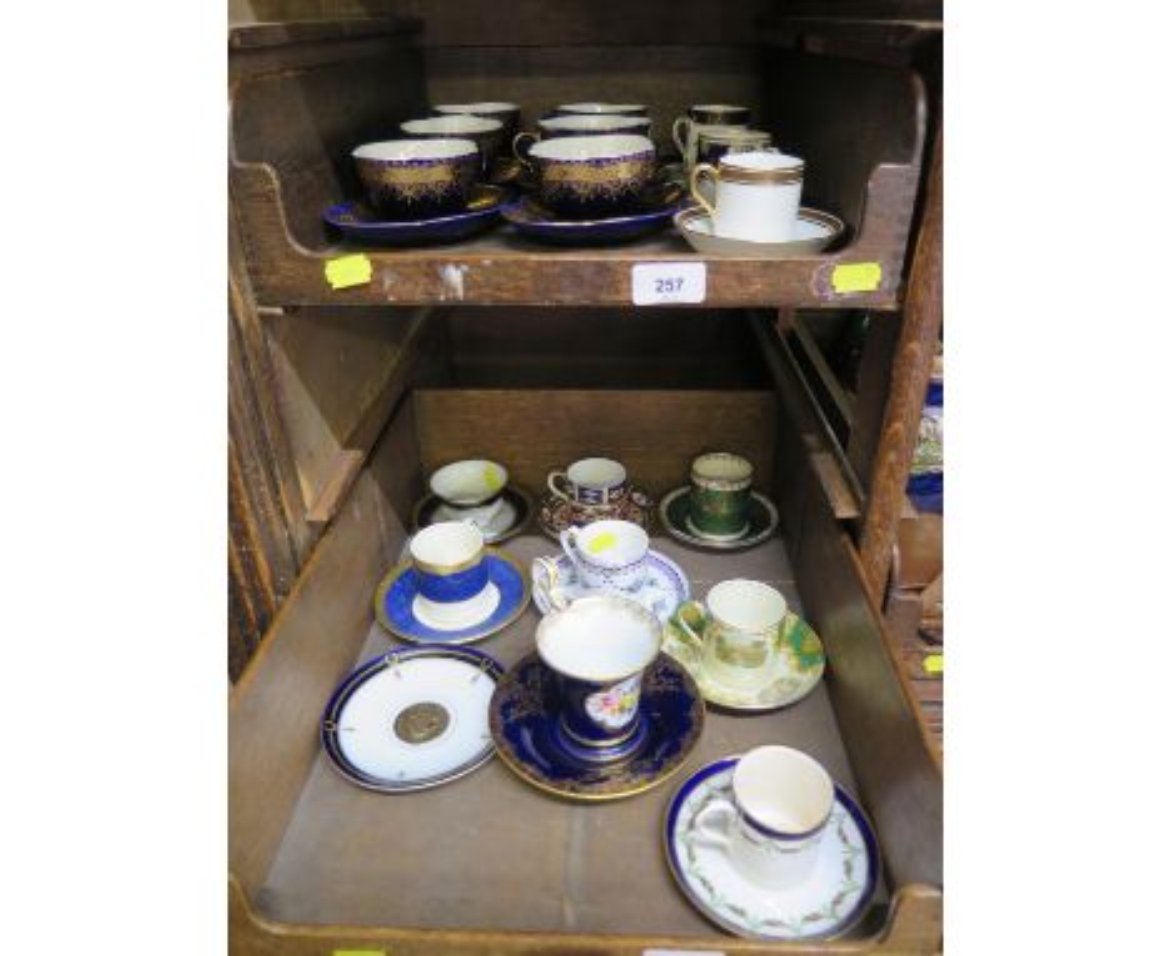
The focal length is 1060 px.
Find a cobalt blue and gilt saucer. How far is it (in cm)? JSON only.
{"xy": [579, 777], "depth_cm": 64.2}
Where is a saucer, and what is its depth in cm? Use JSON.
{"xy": [771, 904], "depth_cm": 57.7}
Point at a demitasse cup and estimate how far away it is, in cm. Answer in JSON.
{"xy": [599, 674], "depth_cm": 63.4}
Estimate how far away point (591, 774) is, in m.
0.643
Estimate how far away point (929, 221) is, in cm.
58.3
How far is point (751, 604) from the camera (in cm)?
74.3
